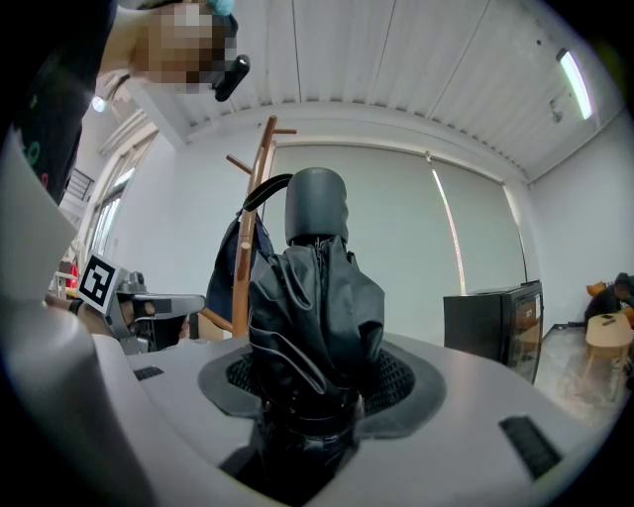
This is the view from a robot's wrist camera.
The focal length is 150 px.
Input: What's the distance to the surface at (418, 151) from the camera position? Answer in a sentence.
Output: The distance from the camera to the surface at (418, 151) is 137.8 cm.
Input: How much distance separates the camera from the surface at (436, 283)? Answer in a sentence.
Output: From where the picture was taken, the surface at (436, 283) is about 109.7 cm away.
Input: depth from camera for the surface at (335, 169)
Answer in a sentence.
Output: Along the camera's viewing axis, the surface at (335, 169) is 132.5 cm out.
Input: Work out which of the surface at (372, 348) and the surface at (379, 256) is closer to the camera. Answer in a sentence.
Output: Checking the surface at (372, 348) against the surface at (379, 256), the one with less depth is the surface at (372, 348).
